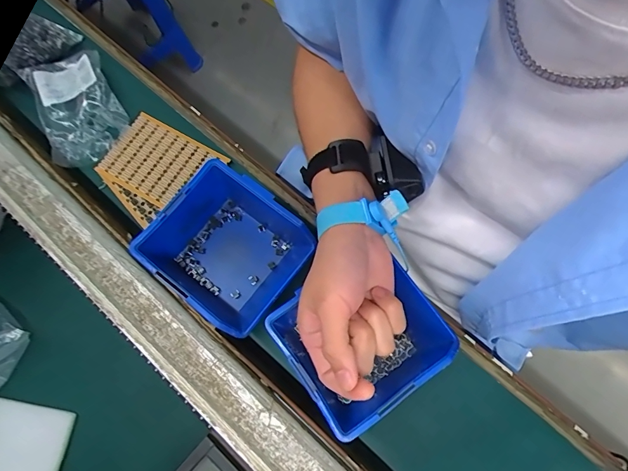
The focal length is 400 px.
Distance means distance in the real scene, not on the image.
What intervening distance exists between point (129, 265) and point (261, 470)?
0.678 ft

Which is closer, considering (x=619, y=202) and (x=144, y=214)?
(x=619, y=202)

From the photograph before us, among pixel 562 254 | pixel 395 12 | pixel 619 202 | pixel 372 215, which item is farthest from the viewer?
pixel 372 215

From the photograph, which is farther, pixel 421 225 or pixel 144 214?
pixel 144 214

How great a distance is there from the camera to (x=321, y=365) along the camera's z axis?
0.303 m

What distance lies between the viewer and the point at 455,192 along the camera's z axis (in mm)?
357

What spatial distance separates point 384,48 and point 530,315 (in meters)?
0.200

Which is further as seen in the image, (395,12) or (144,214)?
(144,214)

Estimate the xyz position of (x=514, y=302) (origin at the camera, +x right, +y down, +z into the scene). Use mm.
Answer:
(134, 45, 263)

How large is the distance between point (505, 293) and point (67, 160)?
46.8 centimetres

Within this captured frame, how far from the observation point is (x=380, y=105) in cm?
31.6

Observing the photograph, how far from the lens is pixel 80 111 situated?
46.4 cm

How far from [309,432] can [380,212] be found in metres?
0.186

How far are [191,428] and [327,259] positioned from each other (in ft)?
0.805

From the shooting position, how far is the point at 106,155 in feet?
1.450

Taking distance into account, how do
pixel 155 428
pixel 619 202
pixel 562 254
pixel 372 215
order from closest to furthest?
1. pixel 619 202
2. pixel 562 254
3. pixel 372 215
4. pixel 155 428

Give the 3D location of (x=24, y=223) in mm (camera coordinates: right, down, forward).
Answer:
(-274, -12, 374)

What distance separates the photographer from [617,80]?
176 millimetres

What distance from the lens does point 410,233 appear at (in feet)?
1.253

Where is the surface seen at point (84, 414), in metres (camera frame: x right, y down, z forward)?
(-0.245, 0.190, 0.420)

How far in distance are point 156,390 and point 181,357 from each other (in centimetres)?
10.0

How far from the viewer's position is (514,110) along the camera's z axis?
0.233 metres

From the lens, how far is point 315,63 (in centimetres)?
39.8
